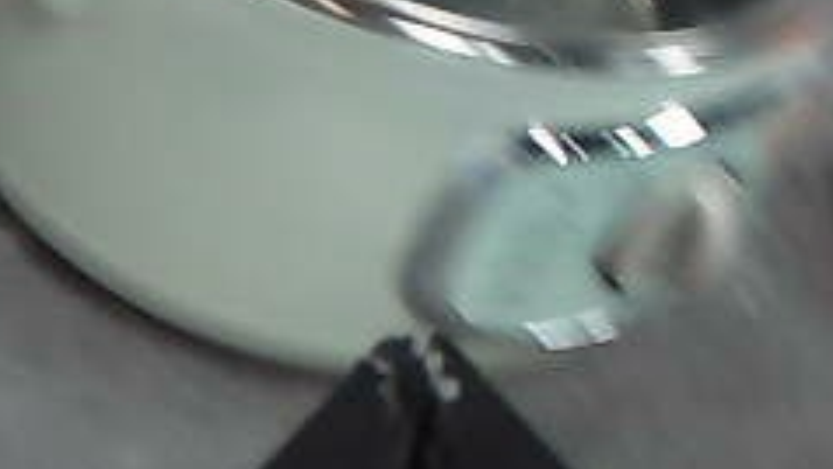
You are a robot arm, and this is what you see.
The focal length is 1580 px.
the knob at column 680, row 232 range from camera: 37.5 centimeters
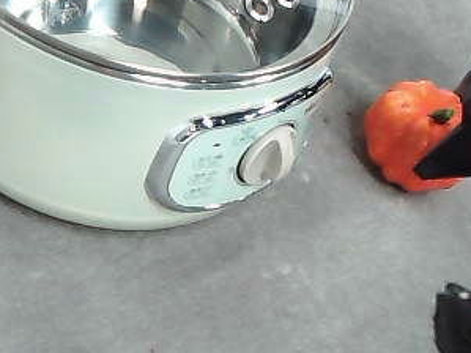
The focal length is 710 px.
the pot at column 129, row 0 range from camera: 50.6 centimeters
